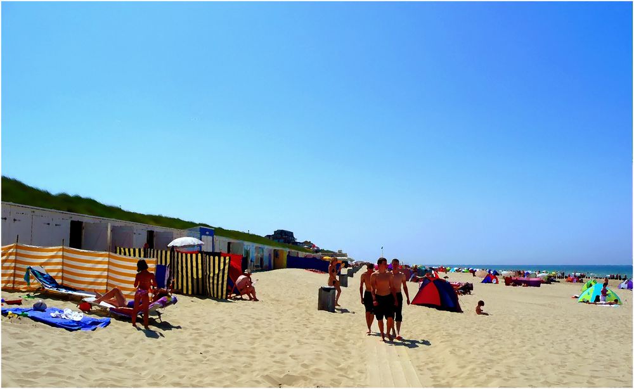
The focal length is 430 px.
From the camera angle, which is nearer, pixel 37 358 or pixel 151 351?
pixel 37 358

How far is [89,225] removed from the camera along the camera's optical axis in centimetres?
1647

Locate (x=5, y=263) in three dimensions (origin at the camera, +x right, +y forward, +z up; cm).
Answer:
(-697, 962, -155)

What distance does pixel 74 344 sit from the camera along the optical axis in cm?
579

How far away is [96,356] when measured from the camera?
18.0 ft

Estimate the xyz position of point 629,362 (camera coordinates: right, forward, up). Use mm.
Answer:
(5060, 6957, -2722)

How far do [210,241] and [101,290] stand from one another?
1474 centimetres

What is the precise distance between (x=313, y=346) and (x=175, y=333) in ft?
7.70

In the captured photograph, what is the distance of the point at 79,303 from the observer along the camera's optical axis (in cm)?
863

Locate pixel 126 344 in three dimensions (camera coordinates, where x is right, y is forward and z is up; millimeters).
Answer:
(-2752, 6215, -2175)

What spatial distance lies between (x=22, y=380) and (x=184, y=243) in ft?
37.0

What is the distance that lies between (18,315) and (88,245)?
34.5 ft

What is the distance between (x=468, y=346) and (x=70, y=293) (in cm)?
784

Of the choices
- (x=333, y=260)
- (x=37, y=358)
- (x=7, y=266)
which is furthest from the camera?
(x=333, y=260)

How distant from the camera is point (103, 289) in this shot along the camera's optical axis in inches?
384

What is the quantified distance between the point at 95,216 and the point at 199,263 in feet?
23.0

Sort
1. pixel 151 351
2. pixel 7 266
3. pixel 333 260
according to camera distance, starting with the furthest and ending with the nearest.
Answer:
pixel 333 260 > pixel 7 266 > pixel 151 351

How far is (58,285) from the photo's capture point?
9.19m

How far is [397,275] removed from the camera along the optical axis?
818 centimetres

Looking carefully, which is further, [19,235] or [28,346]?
[19,235]

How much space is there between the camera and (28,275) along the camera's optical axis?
9078 millimetres

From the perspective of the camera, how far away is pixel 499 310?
1510cm

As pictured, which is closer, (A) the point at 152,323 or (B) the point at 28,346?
(B) the point at 28,346
